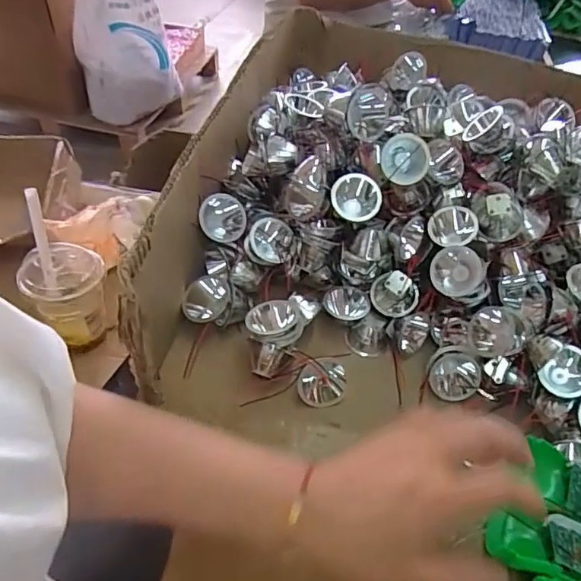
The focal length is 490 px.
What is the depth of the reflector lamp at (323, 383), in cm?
42.6
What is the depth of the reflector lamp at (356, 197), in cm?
44.4
